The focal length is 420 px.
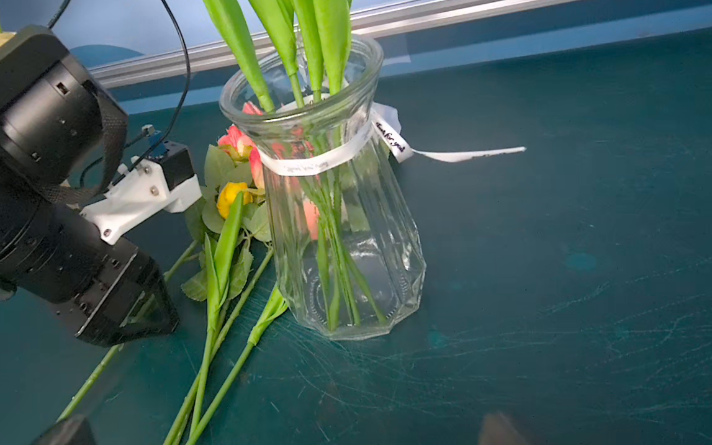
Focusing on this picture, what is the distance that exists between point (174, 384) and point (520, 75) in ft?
1.611

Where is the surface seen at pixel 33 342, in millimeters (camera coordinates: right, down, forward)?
(-318, 111, 362)

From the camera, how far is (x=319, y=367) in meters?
0.308

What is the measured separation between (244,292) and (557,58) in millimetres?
451

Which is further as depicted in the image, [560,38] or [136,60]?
[136,60]

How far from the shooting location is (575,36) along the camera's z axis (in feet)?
1.814

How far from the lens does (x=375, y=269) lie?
0.921 feet

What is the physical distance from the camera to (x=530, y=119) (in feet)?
1.547

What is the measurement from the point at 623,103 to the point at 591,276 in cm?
21.5

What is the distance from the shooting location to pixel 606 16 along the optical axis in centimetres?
53.5

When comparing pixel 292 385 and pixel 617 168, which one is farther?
pixel 617 168

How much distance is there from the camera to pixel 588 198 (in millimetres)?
383

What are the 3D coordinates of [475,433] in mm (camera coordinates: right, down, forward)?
(66, 115, 267)

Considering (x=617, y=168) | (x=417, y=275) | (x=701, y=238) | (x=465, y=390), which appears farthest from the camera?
(x=617, y=168)

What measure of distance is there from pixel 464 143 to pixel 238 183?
0.778 ft

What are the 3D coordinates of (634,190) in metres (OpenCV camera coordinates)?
(0.215, -0.024, 0.381)

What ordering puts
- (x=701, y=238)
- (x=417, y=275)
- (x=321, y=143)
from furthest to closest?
(x=701, y=238) > (x=417, y=275) > (x=321, y=143)

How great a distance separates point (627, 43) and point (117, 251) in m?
0.584

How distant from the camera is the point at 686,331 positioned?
0.296m

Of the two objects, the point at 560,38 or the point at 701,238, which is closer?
the point at 701,238

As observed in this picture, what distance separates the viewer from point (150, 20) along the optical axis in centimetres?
60.5

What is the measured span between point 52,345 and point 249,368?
0.213 meters

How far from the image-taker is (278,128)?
20.5 centimetres
